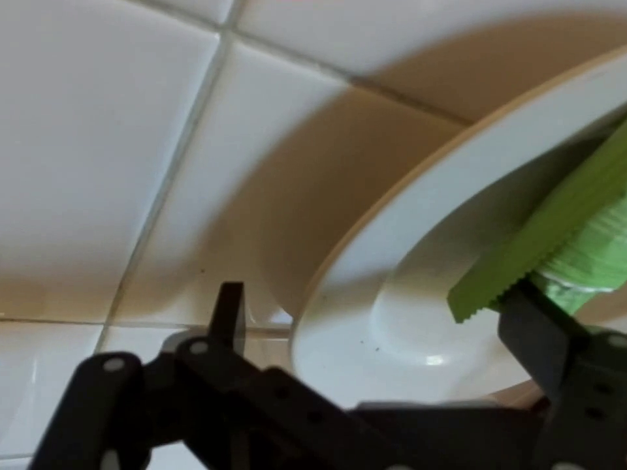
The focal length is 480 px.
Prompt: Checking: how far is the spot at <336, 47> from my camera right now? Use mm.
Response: 114 millimeters

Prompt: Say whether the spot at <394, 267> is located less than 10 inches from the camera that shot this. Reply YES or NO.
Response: YES

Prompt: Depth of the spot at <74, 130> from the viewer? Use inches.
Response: 4.3 inches

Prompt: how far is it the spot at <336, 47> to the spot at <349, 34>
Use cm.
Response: 0.4 centimeters

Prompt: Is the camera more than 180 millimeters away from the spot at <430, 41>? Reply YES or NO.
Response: NO

